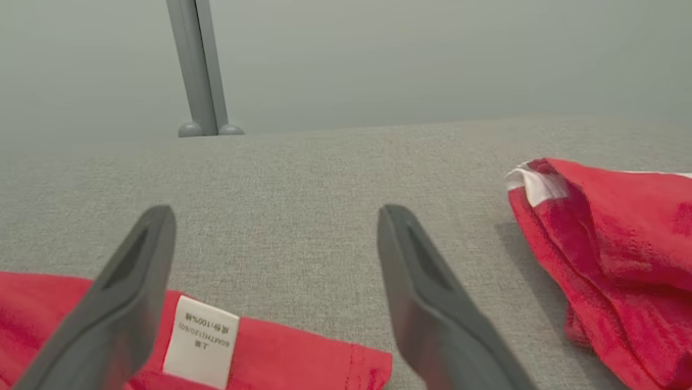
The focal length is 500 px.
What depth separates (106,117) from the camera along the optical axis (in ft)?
2.465

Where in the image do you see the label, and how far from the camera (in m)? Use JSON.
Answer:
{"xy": [201, 340], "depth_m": 0.182}

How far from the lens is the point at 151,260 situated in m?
0.084

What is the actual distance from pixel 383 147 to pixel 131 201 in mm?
201

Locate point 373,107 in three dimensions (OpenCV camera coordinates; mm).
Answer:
(36, -127, 741)

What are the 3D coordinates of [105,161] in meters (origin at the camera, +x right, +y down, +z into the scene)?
(-0.204, -0.028, 0.402)

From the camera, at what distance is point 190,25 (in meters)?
0.681

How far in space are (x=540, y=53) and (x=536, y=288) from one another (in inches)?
20.29

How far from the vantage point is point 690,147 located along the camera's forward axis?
0.415 metres

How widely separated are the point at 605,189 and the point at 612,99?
0.560 m

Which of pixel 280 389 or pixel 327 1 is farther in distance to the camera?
pixel 327 1

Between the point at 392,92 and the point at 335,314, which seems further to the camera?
the point at 392,92

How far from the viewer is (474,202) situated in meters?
0.337

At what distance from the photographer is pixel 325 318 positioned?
25.1cm

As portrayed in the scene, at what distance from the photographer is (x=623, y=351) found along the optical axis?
8.80 inches

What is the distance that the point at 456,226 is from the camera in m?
0.314

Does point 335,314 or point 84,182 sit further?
point 84,182

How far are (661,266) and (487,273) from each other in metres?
0.082
